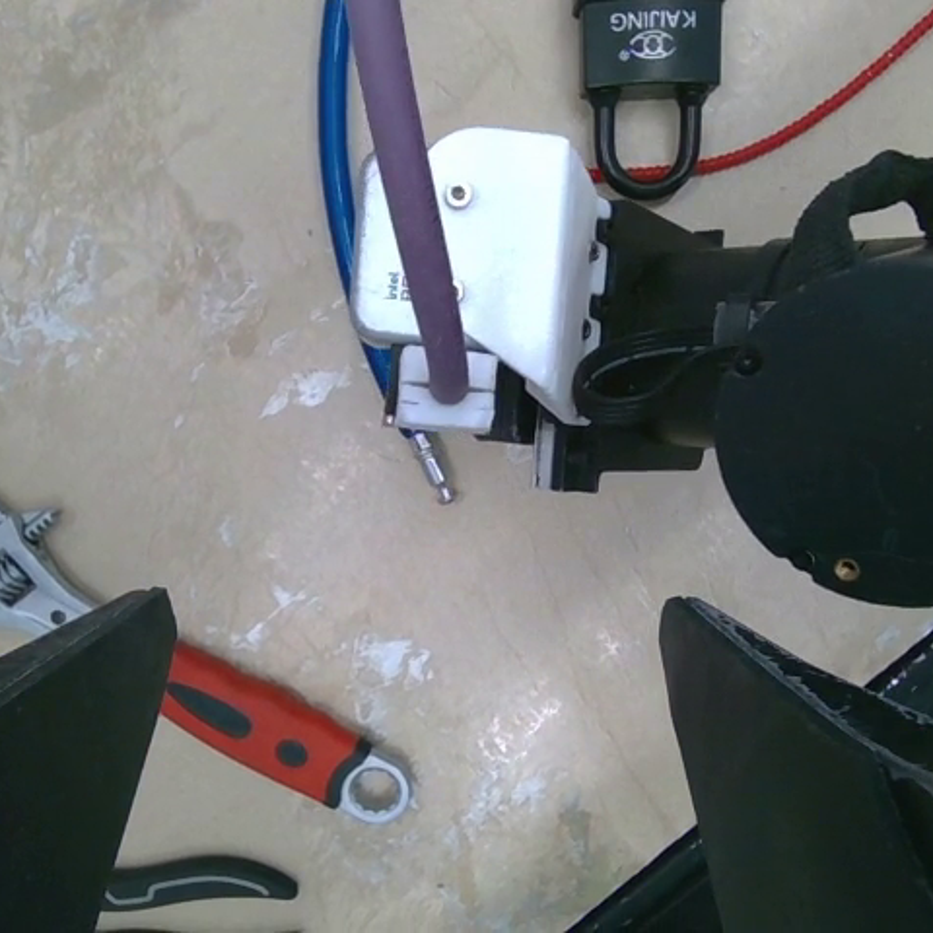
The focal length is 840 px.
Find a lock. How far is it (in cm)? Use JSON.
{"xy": [648, 39], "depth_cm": 31.0}
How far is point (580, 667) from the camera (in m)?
0.366
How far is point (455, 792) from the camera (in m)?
0.374
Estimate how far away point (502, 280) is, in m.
0.178
